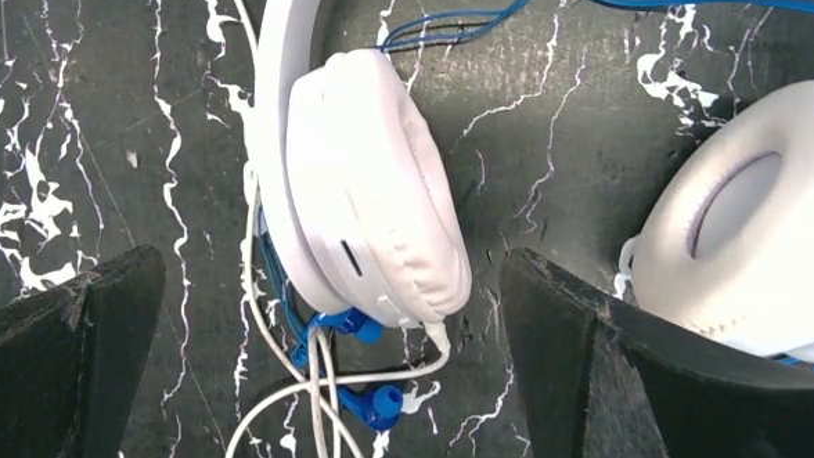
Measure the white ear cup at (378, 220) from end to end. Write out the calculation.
True size ≈ 8.4 cm
Opposite edges: (335, 56), (406, 325)
Apparent size = √((406 - 335)² + (325 - 56)²) = 278 px
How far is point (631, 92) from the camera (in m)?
0.222
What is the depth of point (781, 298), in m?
0.156
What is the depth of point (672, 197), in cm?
20.7
